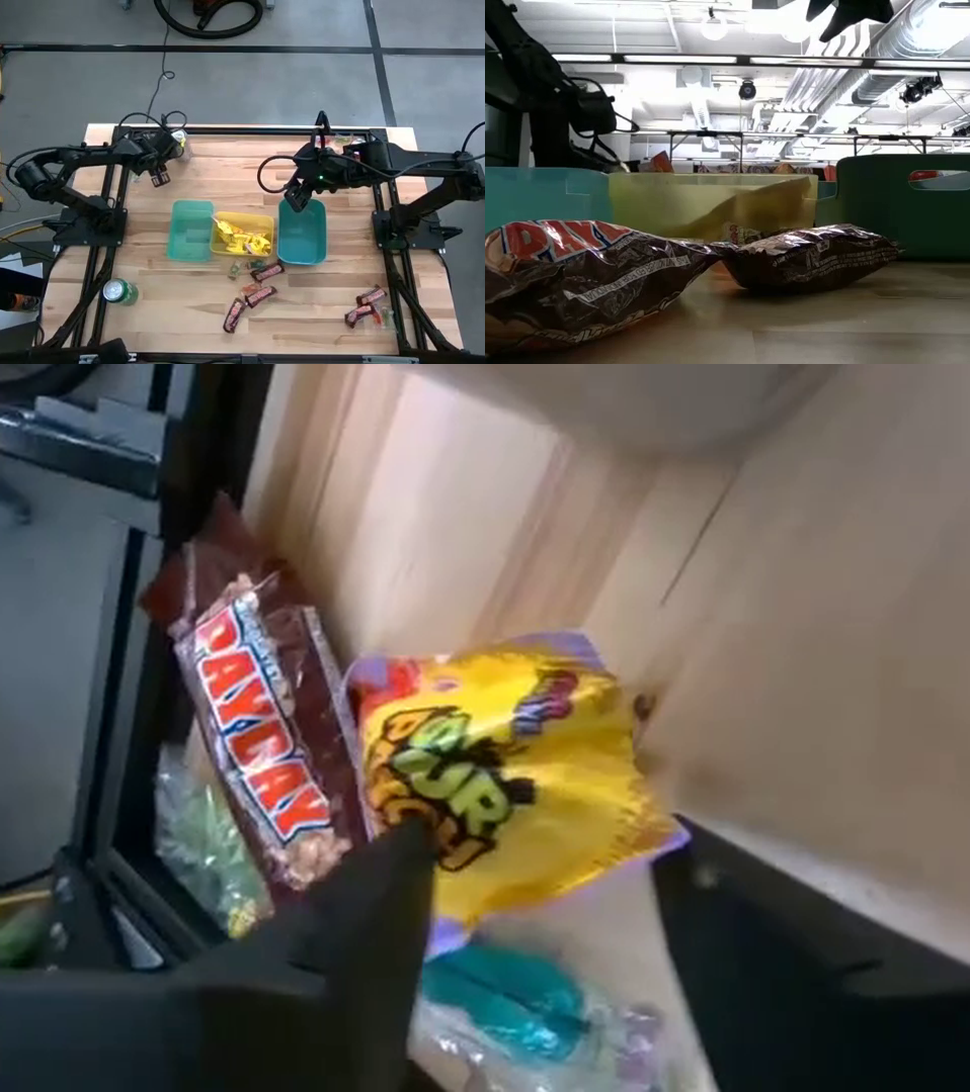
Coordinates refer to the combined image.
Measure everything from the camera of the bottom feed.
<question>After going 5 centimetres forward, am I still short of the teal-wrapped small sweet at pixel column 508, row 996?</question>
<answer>No.</answer>
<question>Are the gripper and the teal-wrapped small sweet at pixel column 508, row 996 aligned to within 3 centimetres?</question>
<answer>No.</answer>
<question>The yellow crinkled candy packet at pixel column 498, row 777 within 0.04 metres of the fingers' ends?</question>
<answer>Yes.</answer>
